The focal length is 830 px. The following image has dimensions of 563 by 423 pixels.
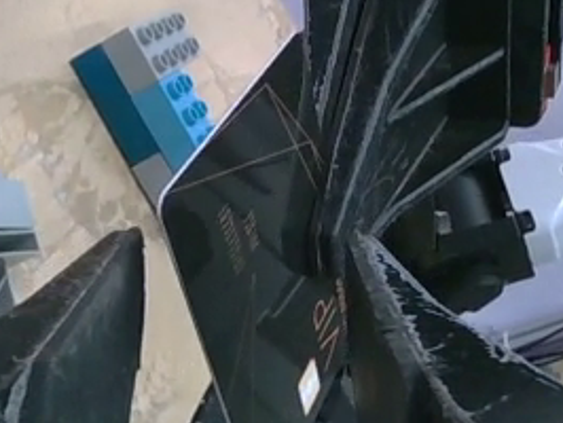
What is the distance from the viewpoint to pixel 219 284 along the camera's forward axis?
0.507 ft

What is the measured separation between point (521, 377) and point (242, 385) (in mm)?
83

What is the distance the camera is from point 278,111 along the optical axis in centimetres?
17.2

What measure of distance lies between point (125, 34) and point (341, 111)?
0.258m

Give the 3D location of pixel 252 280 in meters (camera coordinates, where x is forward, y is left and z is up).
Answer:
(0.162, 0.006, -0.013)

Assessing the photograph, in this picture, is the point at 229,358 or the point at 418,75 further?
the point at 418,75

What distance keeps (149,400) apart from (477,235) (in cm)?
21.5

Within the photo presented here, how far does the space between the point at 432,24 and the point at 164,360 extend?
25.5 centimetres

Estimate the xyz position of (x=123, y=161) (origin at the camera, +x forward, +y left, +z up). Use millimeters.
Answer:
(435, 83, 27)

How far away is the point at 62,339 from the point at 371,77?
0.339 ft

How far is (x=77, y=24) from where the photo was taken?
0.442 meters

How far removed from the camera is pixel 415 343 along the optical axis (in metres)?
0.095

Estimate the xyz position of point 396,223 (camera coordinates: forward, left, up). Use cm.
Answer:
(52.0, -7.2, -0.6)

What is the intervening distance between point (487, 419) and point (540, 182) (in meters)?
0.439

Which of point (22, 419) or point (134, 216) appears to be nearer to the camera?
point (22, 419)

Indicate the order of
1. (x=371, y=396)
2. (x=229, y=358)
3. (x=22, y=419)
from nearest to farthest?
(x=22, y=419), (x=371, y=396), (x=229, y=358)

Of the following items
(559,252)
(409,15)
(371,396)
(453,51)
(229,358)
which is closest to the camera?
(371,396)

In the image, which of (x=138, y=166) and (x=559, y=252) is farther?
(x=559, y=252)

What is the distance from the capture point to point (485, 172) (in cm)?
49.7

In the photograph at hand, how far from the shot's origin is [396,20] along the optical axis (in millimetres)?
180

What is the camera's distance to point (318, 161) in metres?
0.177

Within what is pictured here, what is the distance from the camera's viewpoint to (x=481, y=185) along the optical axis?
0.496 m

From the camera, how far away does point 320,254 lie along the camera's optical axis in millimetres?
172
